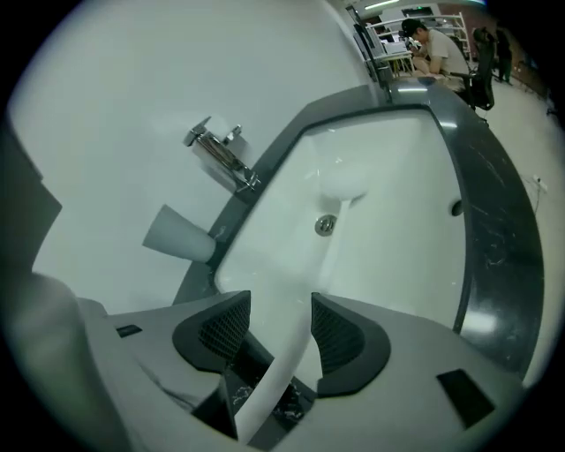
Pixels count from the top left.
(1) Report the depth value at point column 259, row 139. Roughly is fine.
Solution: ~44cm.
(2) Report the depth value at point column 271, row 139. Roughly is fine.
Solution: ~47cm.
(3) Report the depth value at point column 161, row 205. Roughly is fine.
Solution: ~27cm.
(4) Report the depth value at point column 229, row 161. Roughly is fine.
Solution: ~33cm.
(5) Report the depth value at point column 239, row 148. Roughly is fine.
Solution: ~39cm.
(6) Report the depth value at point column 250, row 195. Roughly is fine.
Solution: ~34cm.
